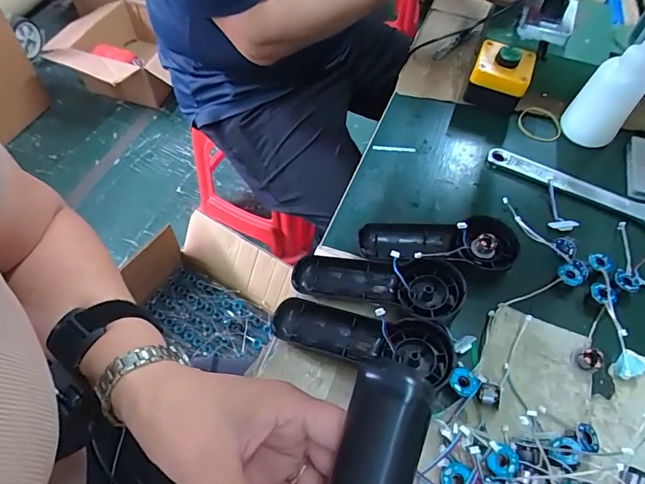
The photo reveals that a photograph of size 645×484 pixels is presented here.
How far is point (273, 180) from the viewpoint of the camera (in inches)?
30.07

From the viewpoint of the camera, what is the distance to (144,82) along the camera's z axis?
151.4 cm

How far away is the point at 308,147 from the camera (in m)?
0.735

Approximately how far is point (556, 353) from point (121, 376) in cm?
35.2

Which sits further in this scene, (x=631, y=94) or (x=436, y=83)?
(x=436, y=83)

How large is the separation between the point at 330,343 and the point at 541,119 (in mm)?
424

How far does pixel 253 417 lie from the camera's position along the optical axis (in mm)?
229

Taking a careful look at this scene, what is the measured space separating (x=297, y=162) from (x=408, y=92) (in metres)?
0.218

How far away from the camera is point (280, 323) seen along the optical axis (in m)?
0.378

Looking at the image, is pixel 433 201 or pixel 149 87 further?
pixel 149 87

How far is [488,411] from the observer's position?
0.354m

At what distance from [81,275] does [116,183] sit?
125.0cm

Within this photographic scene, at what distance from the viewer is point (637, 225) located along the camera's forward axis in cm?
46.8

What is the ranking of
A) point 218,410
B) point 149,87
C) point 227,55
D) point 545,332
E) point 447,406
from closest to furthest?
point 218,410 < point 447,406 < point 545,332 < point 227,55 < point 149,87

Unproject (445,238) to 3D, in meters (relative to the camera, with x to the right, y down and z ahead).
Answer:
(0.120, -0.003, 0.423)

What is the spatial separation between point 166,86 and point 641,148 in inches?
55.52

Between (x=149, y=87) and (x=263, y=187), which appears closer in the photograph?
(x=263, y=187)

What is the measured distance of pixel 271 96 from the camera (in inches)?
29.95

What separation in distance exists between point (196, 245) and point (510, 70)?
71.3 cm

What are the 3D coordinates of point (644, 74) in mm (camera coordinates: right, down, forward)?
(345, -180, 463)

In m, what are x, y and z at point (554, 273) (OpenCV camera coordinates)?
(0.225, 0.030, 0.420)

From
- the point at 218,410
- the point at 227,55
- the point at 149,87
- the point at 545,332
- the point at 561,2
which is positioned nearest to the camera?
the point at 218,410

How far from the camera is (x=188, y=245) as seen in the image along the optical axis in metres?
0.987
